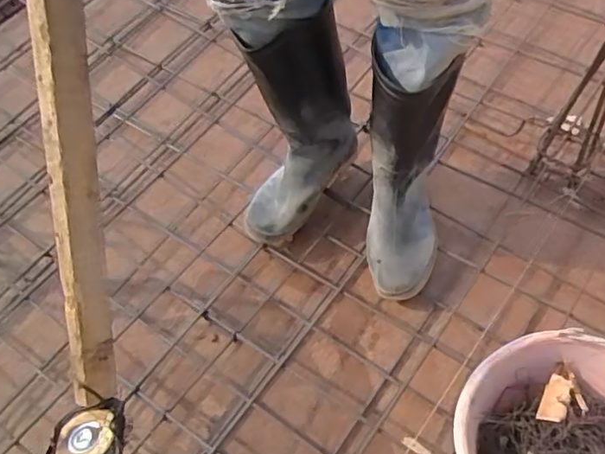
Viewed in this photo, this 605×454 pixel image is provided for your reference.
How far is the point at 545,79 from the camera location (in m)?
1.234

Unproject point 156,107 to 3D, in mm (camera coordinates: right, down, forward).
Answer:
(-316, -258, 1263)

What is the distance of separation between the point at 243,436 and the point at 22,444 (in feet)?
1.121

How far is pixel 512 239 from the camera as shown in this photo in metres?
0.965

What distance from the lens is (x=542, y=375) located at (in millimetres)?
683

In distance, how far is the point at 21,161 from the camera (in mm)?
1242

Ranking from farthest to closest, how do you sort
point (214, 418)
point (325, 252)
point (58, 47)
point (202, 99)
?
1. point (202, 99)
2. point (325, 252)
3. point (214, 418)
4. point (58, 47)

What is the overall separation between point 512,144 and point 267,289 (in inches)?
22.27

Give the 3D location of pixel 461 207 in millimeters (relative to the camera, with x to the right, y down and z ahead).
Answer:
(299, -35, 1049)

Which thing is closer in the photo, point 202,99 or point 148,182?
point 148,182

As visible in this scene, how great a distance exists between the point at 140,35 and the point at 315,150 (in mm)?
714

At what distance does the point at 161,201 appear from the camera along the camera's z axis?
1.114 meters

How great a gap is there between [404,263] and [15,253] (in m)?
0.779

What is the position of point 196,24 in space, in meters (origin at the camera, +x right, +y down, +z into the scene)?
(-0.245, -0.468, 1.354)

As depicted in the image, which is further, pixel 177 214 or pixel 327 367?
pixel 177 214

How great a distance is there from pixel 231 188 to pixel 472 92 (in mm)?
534

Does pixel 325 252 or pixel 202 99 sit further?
pixel 202 99

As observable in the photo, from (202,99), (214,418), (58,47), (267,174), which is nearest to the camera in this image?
(58,47)

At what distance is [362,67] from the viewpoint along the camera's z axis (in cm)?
131.6

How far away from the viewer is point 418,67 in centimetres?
65.6

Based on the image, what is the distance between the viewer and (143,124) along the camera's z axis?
1.238 meters

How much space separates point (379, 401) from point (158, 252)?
1.646ft

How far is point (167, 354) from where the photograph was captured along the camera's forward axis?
96.7 cm
